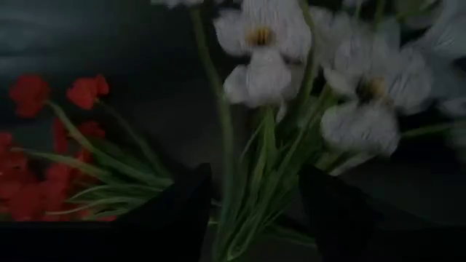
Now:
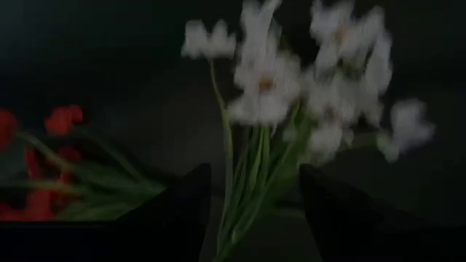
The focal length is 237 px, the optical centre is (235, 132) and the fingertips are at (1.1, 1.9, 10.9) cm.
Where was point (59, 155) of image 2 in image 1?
[80, 131]
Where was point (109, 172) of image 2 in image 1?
[128, 158]
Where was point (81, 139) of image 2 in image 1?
[106, 115]
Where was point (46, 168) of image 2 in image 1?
[71, 141]
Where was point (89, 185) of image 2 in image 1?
[108, 169]
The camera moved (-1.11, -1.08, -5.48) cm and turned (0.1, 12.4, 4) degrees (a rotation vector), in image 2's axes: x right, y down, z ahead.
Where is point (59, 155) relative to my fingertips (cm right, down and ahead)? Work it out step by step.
Match in image 1: (80, 131)
Lens distortion: small
Without the rotation = (80, 131) rotated by (-0.1, -12.4, -4) degrees = (-6, 146)
Shift in x = -6 − 59 = -65 px
Pixels from centre = -6 − 235 = -241 px
Depth = (focal length × move right − pixels from centre × move ahead) / shift = (237 × (-1.11) − (-241) × (-5.48)) / (-65) = (-263.07 − 1320.68) / (-65) = -1583.75 / (-65) = 24.4 cm
Right of the camera ≈ -18.4 cm
Down from the camera ≈ 2.4 cm
From the fingertips = (right, down, depth) − fingertips = (-18.4, 2.4, 24.4) − (1.1, 1.9, 10.9) = (-19.5, 0.5, 13.5) cm
Between the fingers? no
